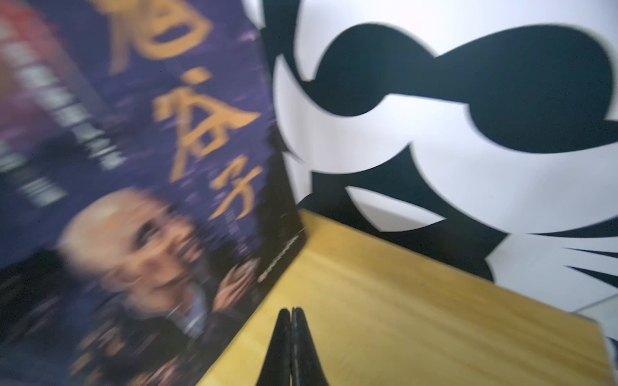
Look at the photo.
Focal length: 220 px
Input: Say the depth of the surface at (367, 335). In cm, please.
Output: Around 14.7 cm.
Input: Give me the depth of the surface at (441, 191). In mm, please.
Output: Depth: 234 mm.
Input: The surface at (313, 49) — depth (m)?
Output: It's 0.212 m away.
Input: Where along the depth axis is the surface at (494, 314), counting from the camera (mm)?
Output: Approximately 148 mm.
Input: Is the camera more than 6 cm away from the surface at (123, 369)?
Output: yes
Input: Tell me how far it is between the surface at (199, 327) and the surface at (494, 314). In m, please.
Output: About 0.195 m.
